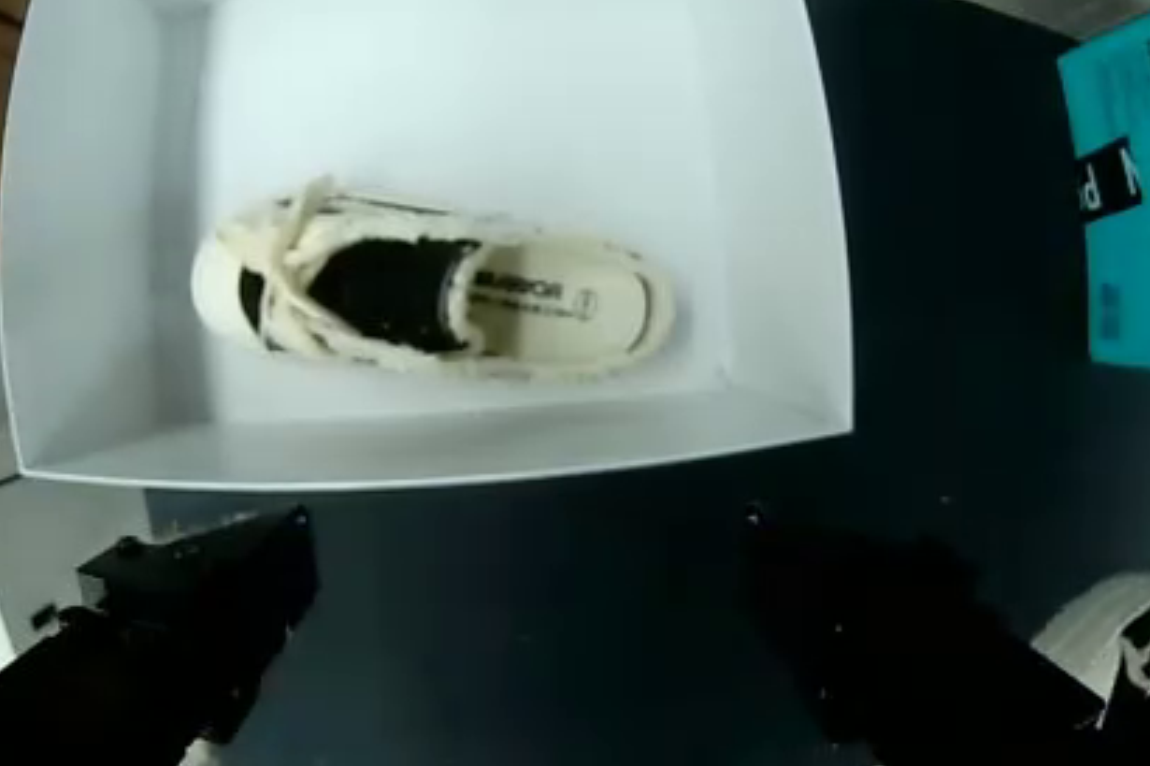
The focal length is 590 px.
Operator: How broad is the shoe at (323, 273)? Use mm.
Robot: Approximately 72 mm
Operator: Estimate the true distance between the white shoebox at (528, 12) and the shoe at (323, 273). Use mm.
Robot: Approximately 205 mm
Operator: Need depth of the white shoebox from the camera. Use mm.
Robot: Approximately 340 mm
